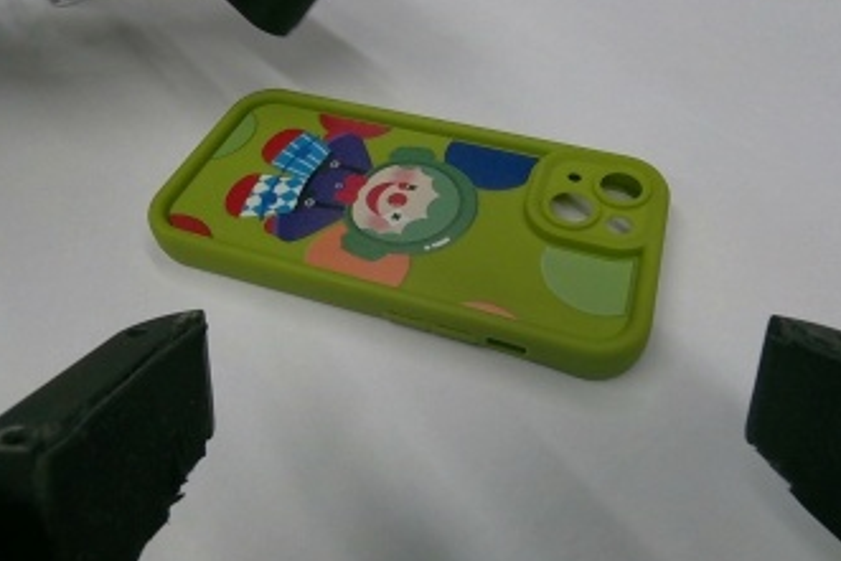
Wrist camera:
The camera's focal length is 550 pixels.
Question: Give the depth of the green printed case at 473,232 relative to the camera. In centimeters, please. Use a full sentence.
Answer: The camera sees the green printed case at 473,232 at a depth of 16.1 centimeters.

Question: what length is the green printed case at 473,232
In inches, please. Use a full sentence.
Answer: The overall length of the green printed case at 473,232 works out to 5.9 inches.

